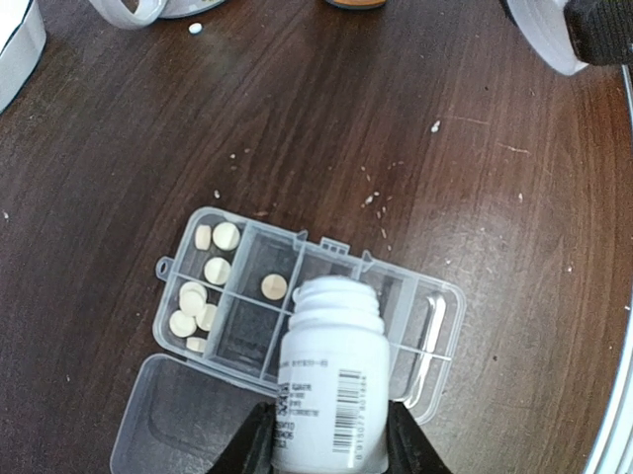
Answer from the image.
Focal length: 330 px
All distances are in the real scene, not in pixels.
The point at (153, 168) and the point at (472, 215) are 172mm apart.
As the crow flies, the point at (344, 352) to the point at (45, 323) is 171mm.
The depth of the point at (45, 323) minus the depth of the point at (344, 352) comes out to 55mm.
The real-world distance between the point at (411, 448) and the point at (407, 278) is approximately 92mm.
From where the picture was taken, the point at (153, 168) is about 158mm away.
